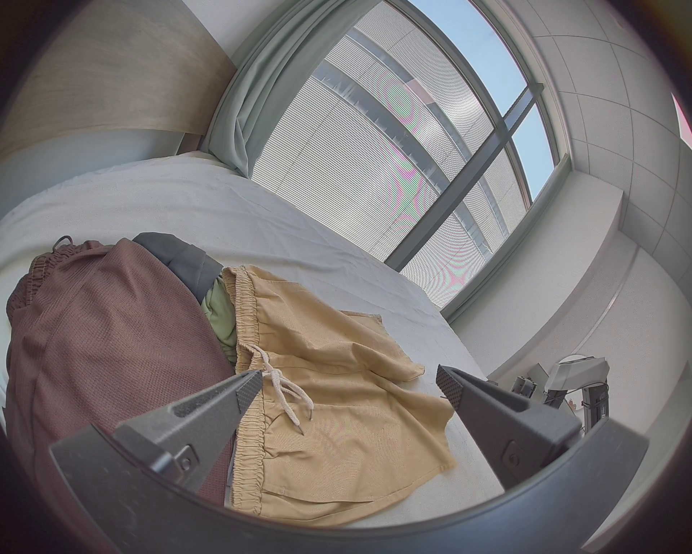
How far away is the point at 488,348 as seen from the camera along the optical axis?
1.554m

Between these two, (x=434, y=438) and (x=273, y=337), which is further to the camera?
(x=434, y=438)

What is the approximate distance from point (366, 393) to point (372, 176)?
123.1cm

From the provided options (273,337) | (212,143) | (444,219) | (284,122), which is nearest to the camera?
(273,337)

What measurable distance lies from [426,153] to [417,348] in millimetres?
1318

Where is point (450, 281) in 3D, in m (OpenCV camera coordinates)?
(1.111, 0.034, 1.825)

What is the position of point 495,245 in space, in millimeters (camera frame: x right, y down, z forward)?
(1661, -359, 1713)

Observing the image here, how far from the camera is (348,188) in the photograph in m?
1.152

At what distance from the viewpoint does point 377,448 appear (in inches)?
9.12

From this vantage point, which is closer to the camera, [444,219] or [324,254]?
[324,254]

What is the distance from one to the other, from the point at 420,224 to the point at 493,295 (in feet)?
3.885

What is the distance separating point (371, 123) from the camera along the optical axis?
0.940 m

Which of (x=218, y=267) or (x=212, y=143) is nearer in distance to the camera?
(x=218, y=267)

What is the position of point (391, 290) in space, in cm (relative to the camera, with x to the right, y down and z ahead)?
(24.1, 6.6, 96.2)

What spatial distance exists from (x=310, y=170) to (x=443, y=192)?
3.550ft

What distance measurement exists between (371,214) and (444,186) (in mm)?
703

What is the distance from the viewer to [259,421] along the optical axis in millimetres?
165

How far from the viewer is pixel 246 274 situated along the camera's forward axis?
0.879 ft

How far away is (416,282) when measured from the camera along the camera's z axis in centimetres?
171.3

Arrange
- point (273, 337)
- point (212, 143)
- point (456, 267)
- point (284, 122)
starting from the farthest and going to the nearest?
point (456, 267), point (284, 122), point (212, 143), point (273, 337)

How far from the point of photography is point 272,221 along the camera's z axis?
2.131ft

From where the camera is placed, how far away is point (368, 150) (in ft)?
3.404

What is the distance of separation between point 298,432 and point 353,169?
1.265 meters
